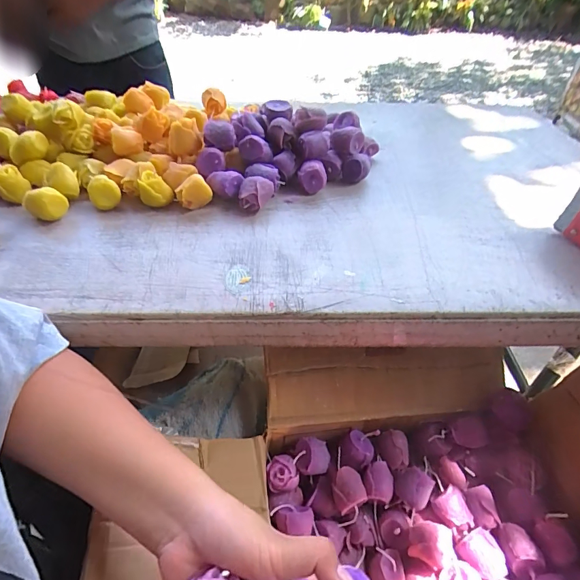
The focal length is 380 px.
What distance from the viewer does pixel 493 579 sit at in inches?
14.75

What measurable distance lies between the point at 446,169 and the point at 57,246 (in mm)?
532

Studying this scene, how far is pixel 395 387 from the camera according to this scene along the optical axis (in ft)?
1.50

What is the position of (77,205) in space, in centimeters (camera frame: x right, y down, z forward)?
(-26.3, -10.4, 47.6)

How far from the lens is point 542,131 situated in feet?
2.27

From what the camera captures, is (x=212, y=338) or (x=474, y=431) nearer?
(x=212, y=338)

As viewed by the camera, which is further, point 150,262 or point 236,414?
point 236,414

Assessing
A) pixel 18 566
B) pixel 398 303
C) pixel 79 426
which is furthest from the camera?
pixel 398 303

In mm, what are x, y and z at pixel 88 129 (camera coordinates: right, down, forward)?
(-271, -215, 514)

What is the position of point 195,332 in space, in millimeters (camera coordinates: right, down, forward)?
(-91, 41, 366)

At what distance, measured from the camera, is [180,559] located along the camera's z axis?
24.3cm

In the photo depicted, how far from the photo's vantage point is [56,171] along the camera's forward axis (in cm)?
46.8

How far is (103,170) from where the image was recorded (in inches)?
18.87

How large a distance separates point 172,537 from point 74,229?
1.129 ft

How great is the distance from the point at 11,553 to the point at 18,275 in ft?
0.86

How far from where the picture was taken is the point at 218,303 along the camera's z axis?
1.190 feet

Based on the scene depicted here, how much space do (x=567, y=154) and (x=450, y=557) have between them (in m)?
0.61

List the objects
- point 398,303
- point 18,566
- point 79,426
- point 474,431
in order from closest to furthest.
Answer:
1. point 18,566
2. point 79,426
3. point 398,303
4. point 474,431

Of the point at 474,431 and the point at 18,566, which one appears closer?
the point at 18,566

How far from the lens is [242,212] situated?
18.14 inches

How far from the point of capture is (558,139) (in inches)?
25.92

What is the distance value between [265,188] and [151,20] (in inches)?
37.58

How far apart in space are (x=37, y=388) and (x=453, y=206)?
482 mm
